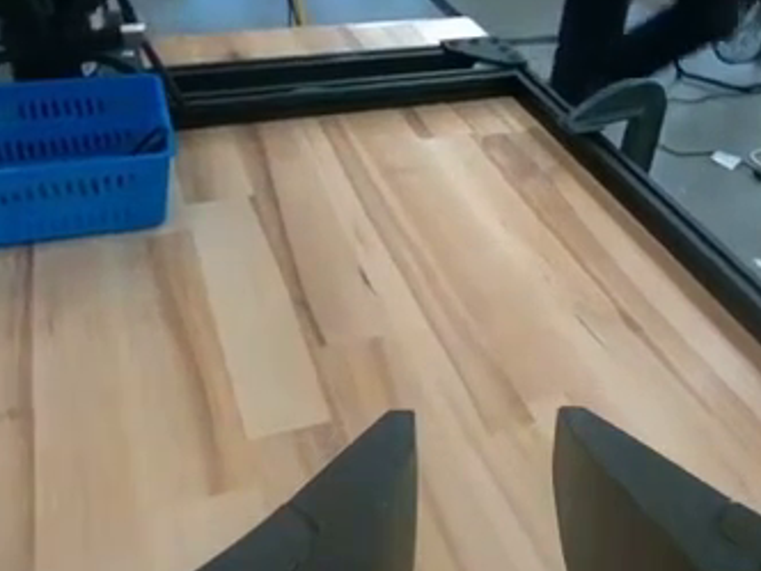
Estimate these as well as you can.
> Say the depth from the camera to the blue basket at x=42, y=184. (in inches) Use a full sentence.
The z-distance from the camera to the blue basket is 16.3 in.
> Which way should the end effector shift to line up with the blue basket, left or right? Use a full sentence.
With the gripper as reference, the blue basket sits to the left.
